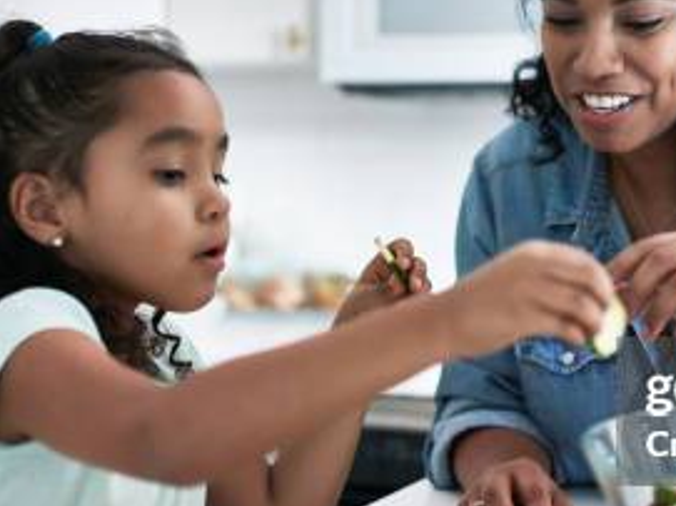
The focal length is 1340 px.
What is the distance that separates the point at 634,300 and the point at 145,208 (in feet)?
1.42

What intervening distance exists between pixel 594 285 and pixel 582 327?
3 cm

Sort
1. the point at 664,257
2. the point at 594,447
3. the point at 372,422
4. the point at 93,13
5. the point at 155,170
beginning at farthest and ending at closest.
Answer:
the point at 93,13 → the point at 372,422 → the point at 155,170 → the point at 664,257 → the point at 594,447

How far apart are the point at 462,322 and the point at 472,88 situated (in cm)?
234

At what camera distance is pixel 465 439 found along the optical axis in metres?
1.43

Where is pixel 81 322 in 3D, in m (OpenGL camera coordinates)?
(-0.21, -0.06, -1.11)

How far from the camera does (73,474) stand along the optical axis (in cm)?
113

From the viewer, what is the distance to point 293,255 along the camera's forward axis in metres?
3.47

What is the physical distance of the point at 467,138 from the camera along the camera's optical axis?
10.9 feet

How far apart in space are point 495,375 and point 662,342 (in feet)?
0.62

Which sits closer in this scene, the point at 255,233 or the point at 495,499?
the point at 495,499

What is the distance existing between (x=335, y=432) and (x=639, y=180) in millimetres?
507

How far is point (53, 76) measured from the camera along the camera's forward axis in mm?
1228

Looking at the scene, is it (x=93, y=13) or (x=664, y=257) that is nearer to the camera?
(x=664, y=257)

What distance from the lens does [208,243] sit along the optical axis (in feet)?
3.94

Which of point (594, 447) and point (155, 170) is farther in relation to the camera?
point (155, 170)

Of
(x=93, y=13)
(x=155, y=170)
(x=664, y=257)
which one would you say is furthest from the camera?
(x=93, y=13)

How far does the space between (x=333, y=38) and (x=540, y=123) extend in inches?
61.1

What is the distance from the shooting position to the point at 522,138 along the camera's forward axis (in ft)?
5.22

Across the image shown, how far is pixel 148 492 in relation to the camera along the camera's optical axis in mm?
1228

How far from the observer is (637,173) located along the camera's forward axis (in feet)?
5.09

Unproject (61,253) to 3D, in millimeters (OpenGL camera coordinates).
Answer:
(-249, 0, -1244)

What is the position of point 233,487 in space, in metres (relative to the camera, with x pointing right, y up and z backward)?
(-0.10, -0.22, -1.26)
